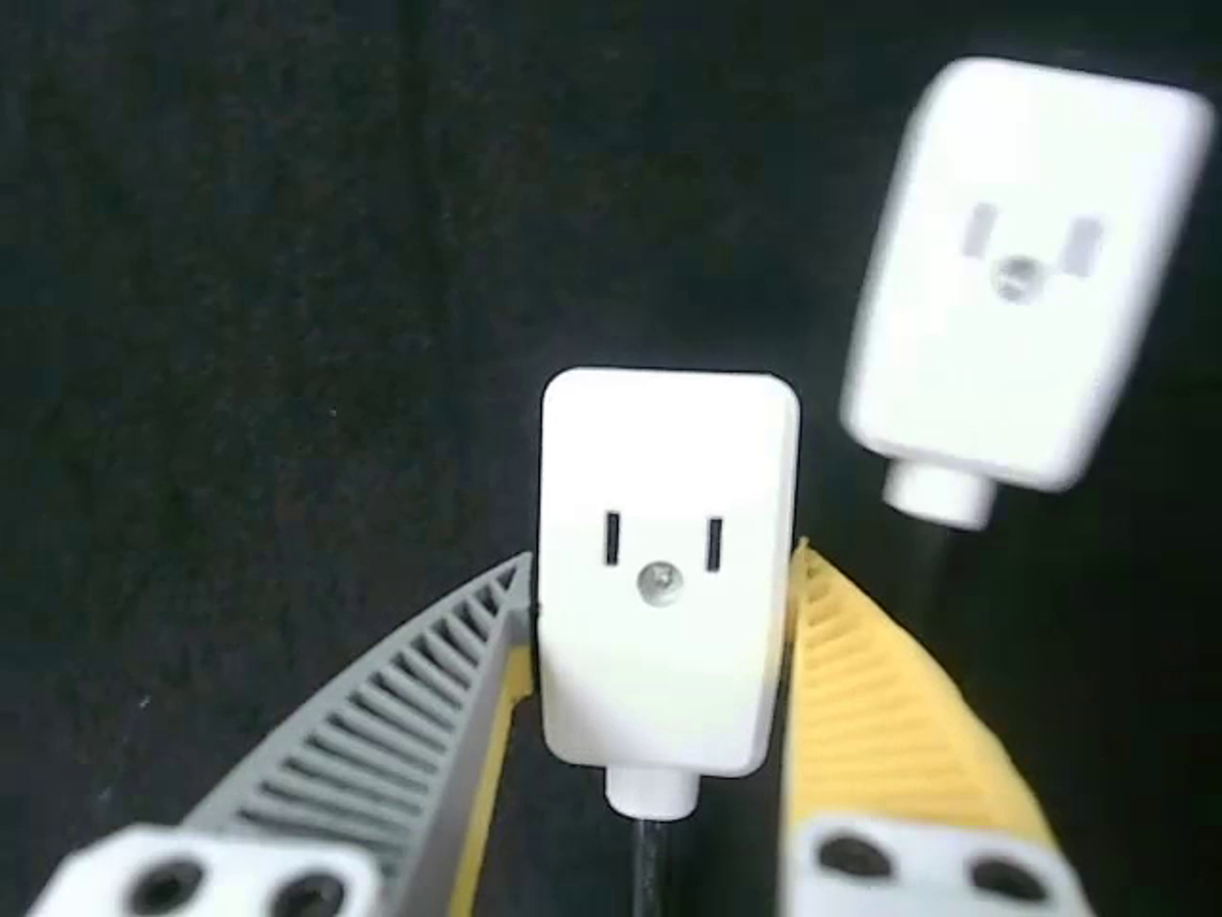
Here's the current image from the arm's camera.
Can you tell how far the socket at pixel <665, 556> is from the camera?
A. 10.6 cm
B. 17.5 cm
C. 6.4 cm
A. 10.6 cm
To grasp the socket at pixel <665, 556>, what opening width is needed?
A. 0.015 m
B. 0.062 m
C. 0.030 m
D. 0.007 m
C. 0.030 m
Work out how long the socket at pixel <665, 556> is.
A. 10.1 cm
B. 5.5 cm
B. 5.5 cm
